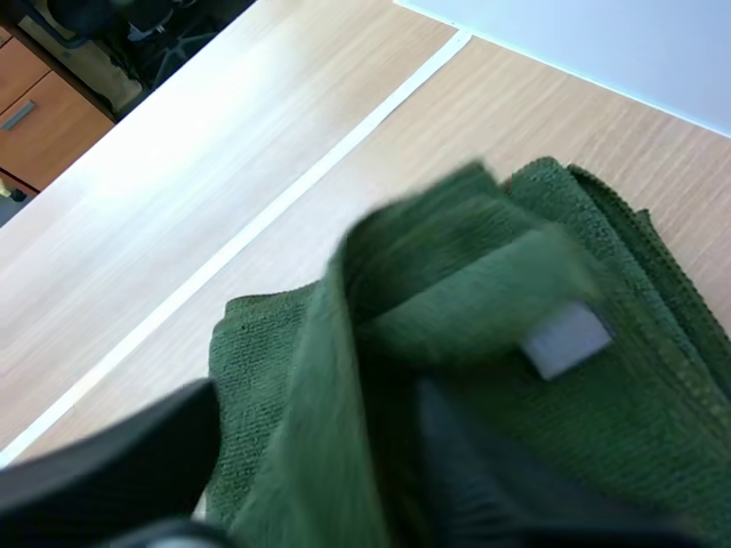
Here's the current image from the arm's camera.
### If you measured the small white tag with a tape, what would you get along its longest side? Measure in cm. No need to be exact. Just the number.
2

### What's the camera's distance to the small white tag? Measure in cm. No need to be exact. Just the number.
13

